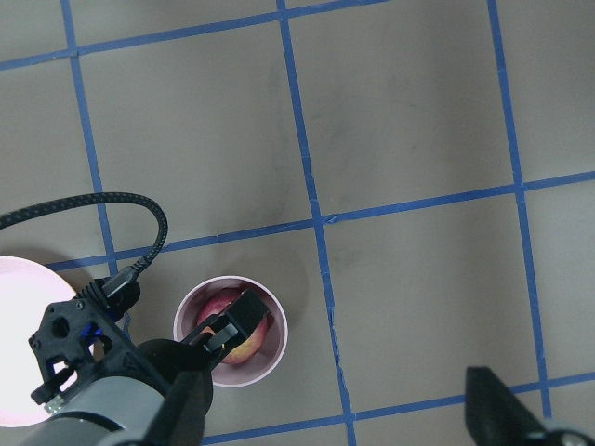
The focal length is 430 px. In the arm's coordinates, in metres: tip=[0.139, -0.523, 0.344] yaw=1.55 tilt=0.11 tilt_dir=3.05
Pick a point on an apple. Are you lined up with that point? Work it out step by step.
Apple: pixel (224, 295)
Where the gripper would land: (310, 274)
Gap right in the picture ≈ -0.097 m
Gap up in the picture ≈ -0.018 m
Picture right, in the arm's axes = (cos(yaw), sin(yaw)) = (cos(1.55), sin(1.55)) = (0.021, 1.000)
Picture up, in the arm's axes = (-sin(yaw), cos(yaw)) = (-1.000, 0.021)
Move = gap right × picture right + gap up × picture up = -0.097 × (0.021, 1.000) + (-0.018) × (-1.000, 0.021) = (0.016, -0.097) m
Goal = tip + move = (0.139, -0.523) + (0.016, -0.097) = (0.155, -0.620) m
Length of the move = √(0.016² + (-0.097)²) = 0.098 m
Lined up (within 0.02 m)? 0.098 ≥ 0.02, so no
